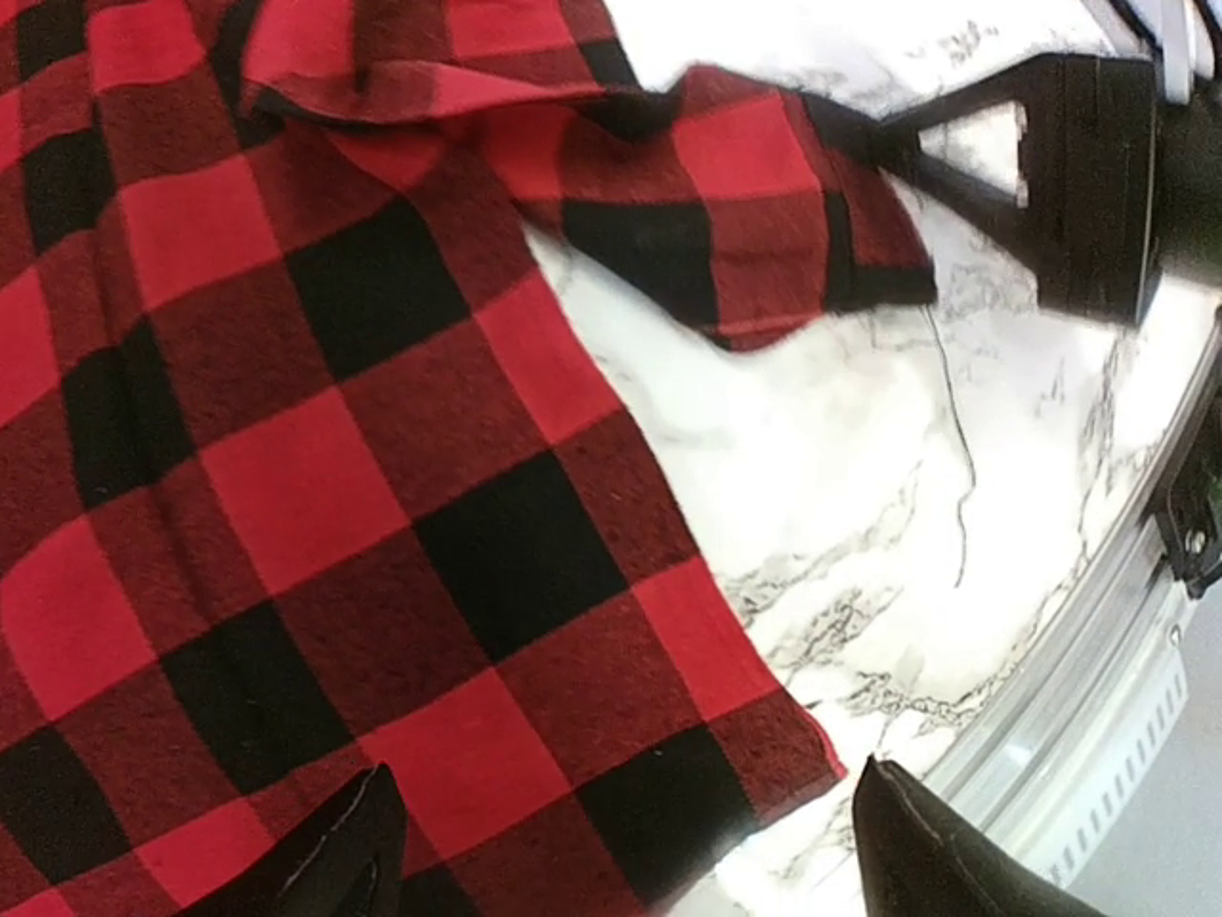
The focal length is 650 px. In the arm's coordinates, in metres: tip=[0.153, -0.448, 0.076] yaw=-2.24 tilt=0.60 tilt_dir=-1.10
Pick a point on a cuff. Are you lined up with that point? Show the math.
Cuff: at (802, 230)
Going straight down, the gripper lands at: (563, 714)
Error right in the image ≈ 0.068 m
Error up in the image ≈ 0.129 m
Image right, in the arm's axes = (cos(yaw), sin(yaw)) = (cos(-2.24), sin(-2.24)) = (-0.620, -0.784)
Image up, in the arm's axes = (-sin(yaw), cos(yaw)) = (0.784, -0.620)
Move = error right × image right + error up × image up = 0.068 × (-0.620, -0.784) + 0.129 × (0.784, -0.620) = (0.059, -0.133) m
Target = tip + move = (0.153, -0.448) + (0.059, -0.133) = (0.212, -0.581) m
Distance to move = √(0.059² + (-0.133)²) = 0.145 m
Lined up (within 0.02 m)? 0.145 ≥ 0.02, so no
